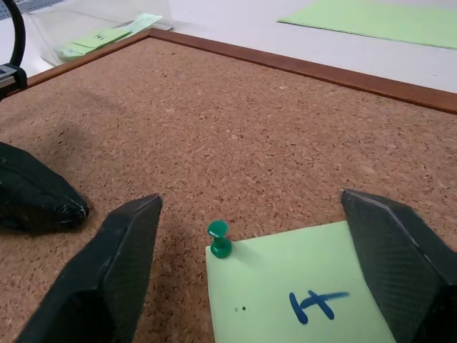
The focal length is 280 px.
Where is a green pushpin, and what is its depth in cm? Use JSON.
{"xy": [218, 239], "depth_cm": 9.8}
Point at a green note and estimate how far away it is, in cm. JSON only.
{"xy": [300, 293], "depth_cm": 8.9}
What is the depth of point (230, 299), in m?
0.09
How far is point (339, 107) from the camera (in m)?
0.16
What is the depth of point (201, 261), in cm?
10.2
